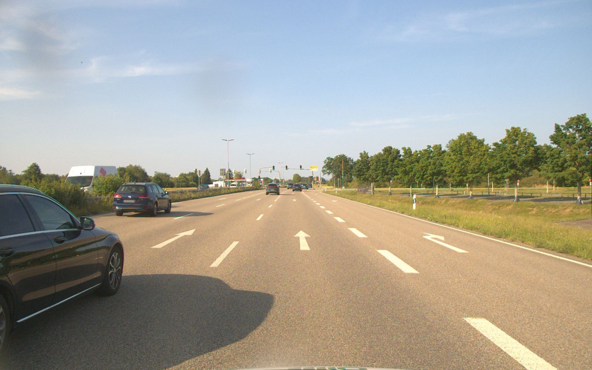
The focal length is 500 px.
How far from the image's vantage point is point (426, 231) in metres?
16.4

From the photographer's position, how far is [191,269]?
8713 mm

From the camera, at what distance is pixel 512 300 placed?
672 cm

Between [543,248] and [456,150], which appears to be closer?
[543,248]

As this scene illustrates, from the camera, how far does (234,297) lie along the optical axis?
6.69 m

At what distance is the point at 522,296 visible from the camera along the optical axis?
6.91 meters

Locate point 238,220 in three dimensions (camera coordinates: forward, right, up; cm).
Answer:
(2023, -253, -150)

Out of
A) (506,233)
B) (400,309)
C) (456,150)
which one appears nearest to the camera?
(400,309)

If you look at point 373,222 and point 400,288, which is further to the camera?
point 373,222

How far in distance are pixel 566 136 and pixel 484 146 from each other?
15.4 meters

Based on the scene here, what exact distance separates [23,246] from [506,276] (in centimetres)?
724

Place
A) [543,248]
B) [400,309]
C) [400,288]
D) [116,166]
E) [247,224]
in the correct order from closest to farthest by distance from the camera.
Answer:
[400,309]
[400,288]
[543,248]
[247,224]
[116,166]

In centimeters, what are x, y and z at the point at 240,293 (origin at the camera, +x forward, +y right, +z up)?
(694, -85, -148)

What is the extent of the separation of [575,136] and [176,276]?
4785 centimetres

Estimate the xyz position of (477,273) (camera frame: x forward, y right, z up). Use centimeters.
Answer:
(871, 308, -152)

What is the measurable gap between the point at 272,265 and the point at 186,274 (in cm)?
171

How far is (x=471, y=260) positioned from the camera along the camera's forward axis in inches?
402

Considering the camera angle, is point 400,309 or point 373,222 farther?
point 373,222

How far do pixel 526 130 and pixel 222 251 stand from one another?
5032 cm

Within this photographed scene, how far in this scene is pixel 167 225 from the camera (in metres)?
17.7

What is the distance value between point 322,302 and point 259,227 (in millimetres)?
11077

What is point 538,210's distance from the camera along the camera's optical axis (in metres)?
49.9

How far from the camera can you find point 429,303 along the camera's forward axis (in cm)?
643
